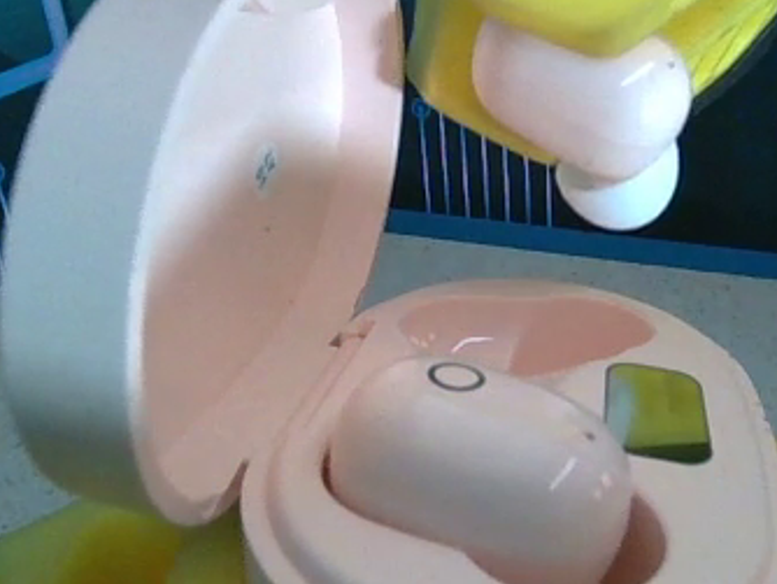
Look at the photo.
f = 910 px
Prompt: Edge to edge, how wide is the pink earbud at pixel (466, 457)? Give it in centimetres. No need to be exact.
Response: approximately 1 cm

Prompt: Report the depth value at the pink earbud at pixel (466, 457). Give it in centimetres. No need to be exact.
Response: approximately 6 cm

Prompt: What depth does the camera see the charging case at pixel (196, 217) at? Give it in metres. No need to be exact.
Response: approximately 0.07 m

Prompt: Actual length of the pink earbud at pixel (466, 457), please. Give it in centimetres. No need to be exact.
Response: approximately 2 cm

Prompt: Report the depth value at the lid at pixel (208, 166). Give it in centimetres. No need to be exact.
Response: approximately 7 cm

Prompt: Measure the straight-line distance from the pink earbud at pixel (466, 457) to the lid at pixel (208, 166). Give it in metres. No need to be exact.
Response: approximately 0.03 m

